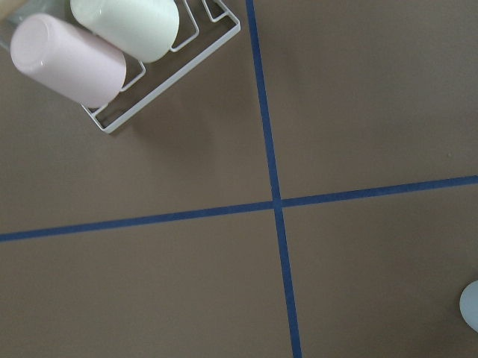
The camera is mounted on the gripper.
* **the cup located at (55, 52) real width (millimetres):** 64
